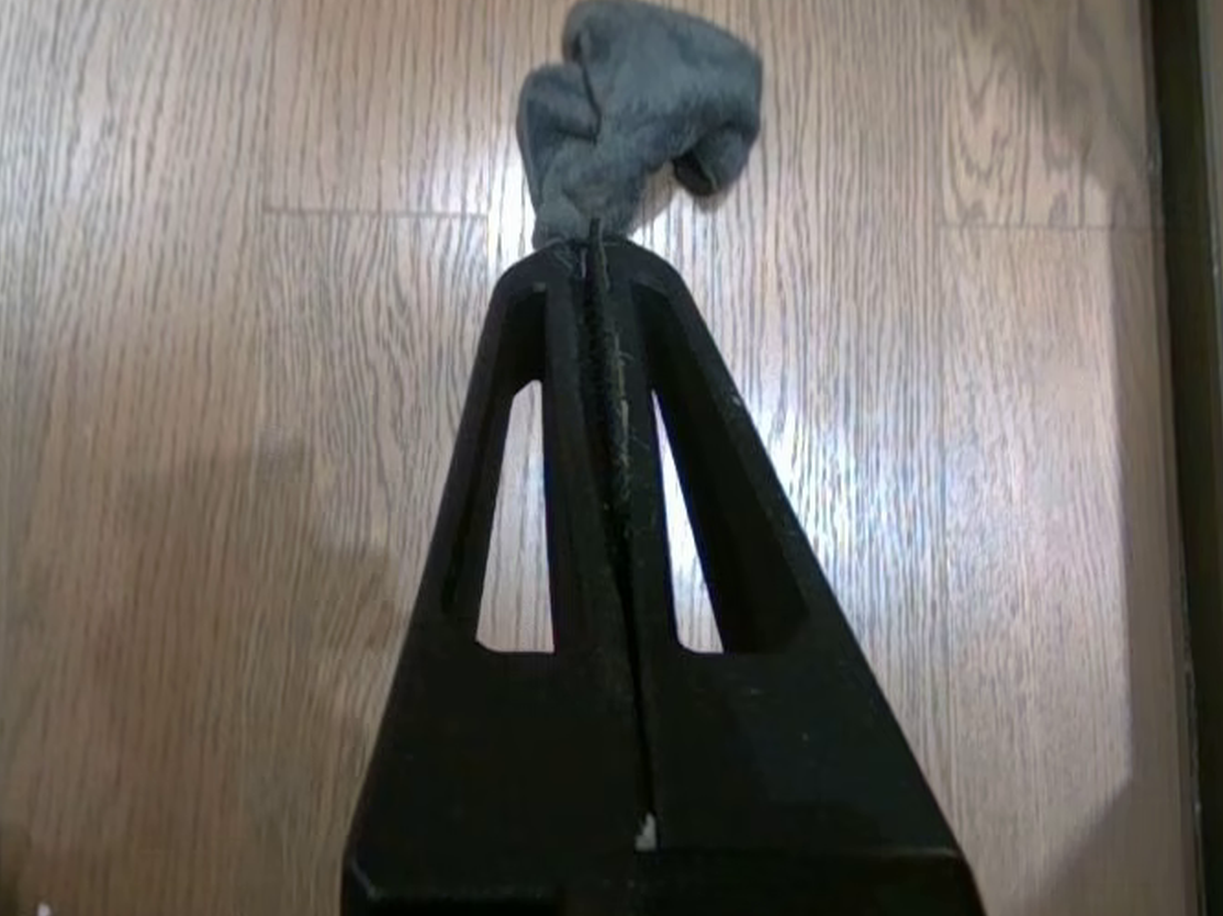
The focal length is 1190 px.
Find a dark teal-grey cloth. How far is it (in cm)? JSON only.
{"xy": [645, 98], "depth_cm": 59.6}
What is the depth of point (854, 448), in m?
0.637
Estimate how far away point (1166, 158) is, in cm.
65.1
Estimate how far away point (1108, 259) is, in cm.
65.0
